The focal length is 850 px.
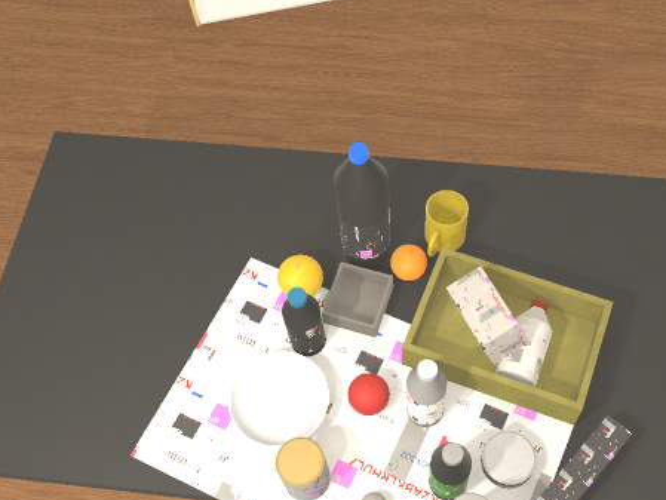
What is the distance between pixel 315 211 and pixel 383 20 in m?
1.229

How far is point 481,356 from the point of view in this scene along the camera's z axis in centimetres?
143.6

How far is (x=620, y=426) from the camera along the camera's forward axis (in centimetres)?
132.1

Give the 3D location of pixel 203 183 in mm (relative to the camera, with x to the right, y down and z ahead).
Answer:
(-248, -129, 1658)

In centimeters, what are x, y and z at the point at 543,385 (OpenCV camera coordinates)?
(35.3, 22.6, 140.3)

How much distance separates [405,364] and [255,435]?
0.903 ft

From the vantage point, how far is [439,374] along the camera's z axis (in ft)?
4.162

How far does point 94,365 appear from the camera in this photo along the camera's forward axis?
149.1 centimetres

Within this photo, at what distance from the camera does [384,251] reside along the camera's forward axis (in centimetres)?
150.7

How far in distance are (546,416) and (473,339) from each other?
177 millimetres

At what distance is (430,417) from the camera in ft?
4.412

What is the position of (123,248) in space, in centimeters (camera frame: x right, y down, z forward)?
(-38.8, -0.3, 160.1)

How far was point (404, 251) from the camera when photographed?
1485mm

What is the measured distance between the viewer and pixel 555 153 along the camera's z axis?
7.718ft

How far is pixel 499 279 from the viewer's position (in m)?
1.455

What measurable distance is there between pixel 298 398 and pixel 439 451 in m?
0.292

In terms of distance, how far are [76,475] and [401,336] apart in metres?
0.581
